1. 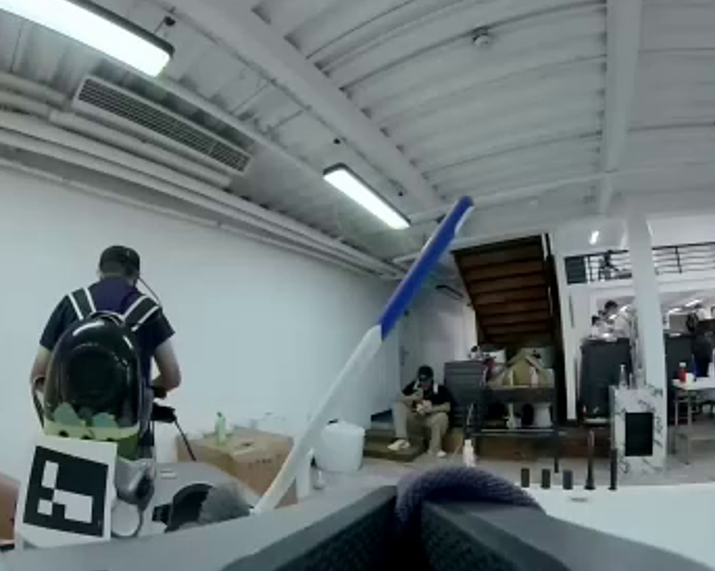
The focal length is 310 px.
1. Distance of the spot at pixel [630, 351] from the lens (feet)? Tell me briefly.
About 8.2 ft from the camera.
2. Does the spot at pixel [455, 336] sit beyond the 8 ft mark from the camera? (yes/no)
Yes.
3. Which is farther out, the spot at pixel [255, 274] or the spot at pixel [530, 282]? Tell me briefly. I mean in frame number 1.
The spot at pixel [530, 282] is deeper.
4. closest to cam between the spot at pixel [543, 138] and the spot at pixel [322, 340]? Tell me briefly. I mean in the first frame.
the spot at pixel [543, 138]
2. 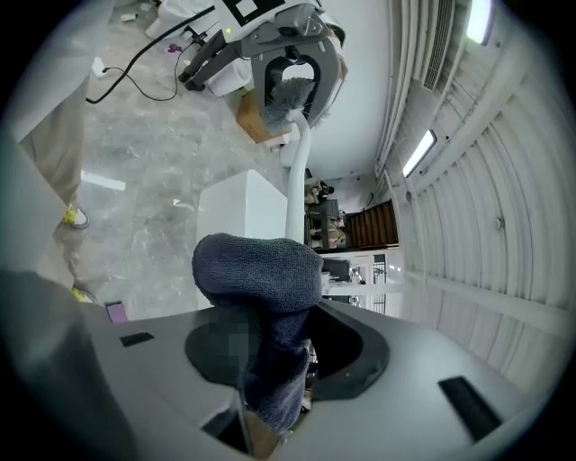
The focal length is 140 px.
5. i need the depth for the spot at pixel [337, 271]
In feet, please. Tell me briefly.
Maybe 10.7 ft.
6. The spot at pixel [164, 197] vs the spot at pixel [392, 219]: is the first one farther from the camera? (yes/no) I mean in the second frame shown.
No.
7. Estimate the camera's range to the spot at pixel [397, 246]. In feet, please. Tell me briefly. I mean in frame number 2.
That's 9.5 ft.
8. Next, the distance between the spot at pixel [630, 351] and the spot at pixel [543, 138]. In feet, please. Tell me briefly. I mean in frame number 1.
That's roughly 7.7 ft.
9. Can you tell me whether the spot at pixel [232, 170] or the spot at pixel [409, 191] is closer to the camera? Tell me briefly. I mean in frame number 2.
The spot at pixel [232, 170].
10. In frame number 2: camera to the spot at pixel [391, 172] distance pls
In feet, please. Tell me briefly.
The spot at pixel [391, 172] sits about 9.1 ft away.
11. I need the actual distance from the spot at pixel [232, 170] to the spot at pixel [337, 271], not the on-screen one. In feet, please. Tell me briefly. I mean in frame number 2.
About 10.3 ft.
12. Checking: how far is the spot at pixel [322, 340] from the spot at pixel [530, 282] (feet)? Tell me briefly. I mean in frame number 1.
Close to 9.0 ft.
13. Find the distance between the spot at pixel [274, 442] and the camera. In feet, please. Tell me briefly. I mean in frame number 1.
Maybe 6.7 ft.
